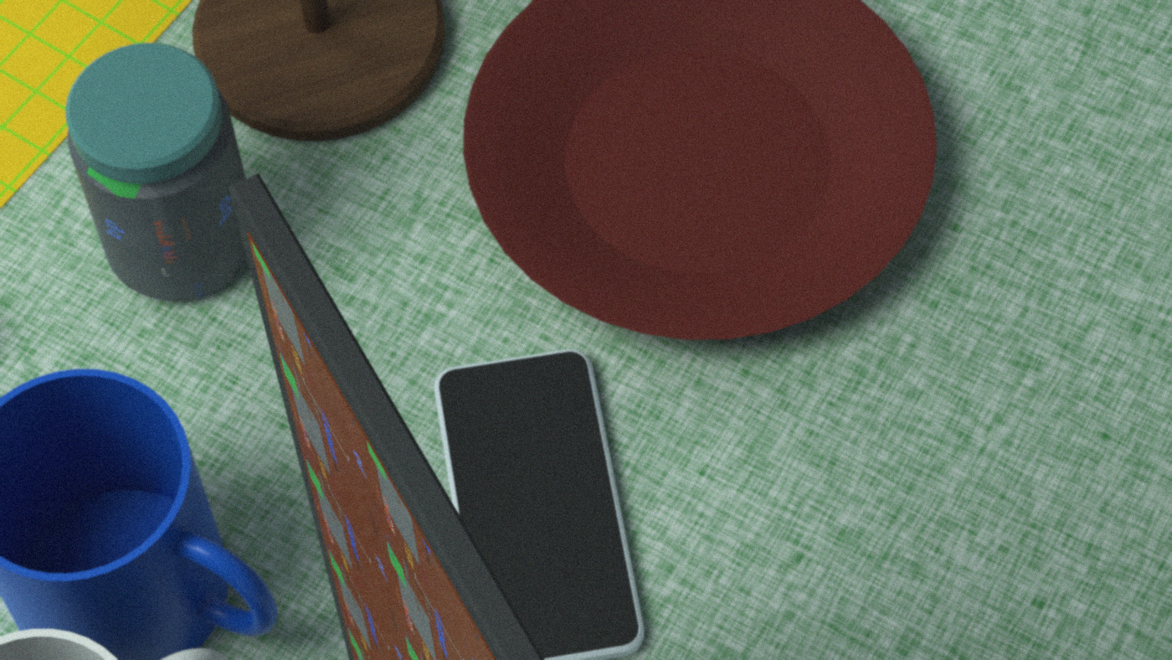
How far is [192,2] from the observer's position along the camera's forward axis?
3.843 feet

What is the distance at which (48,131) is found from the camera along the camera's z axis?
1135 mm

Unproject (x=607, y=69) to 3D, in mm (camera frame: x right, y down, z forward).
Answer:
(10, -119, 1142)

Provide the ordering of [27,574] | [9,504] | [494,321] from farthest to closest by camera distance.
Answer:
1. [494,321]
2. [9,504]
3. [27,574]

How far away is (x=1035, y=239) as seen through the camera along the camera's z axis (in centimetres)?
110.1

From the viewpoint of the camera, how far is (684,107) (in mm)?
1133

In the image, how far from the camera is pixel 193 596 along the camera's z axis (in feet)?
3.209

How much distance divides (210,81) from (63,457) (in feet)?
0.536

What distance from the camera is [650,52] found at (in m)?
1.147

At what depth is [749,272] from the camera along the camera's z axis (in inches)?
42.83

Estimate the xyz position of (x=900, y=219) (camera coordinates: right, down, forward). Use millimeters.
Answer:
(136, -48, 1081)

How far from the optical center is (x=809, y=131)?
112.6 centimetres

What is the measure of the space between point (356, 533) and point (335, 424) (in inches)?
2.76

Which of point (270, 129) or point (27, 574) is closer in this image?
point (27, 574)

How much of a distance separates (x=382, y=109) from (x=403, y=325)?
10.7cm

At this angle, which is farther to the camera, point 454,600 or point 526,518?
point 526,518

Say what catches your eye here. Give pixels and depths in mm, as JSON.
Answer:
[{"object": "mug", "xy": [103, 505], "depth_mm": 1039}, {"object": "plate", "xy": [700, 157], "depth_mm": 1120}]

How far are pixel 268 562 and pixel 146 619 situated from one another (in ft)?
0.266
